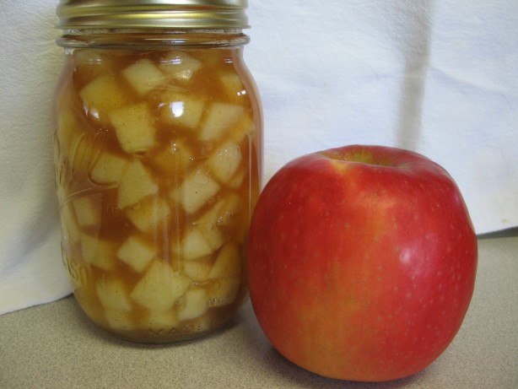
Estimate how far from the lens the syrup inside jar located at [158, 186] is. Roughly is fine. 340 mm
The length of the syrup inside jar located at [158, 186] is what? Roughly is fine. 104 mm
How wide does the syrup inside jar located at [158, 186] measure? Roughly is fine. 72 mm
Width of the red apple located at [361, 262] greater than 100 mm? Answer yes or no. no
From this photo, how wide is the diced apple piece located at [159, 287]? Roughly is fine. 17 mm
